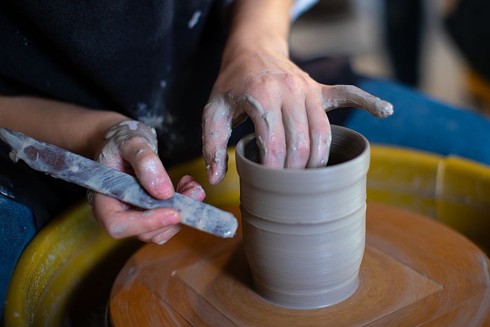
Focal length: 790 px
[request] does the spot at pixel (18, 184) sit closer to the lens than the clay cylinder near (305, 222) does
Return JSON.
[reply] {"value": false}
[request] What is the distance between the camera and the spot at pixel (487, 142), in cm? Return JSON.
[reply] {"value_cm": 80.3}
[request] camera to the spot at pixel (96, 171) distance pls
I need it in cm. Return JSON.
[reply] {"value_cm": 56.9}
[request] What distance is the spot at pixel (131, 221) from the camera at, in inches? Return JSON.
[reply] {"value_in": 21.9}
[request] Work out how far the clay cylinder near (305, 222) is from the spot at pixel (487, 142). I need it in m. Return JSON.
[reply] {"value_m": 0.323}
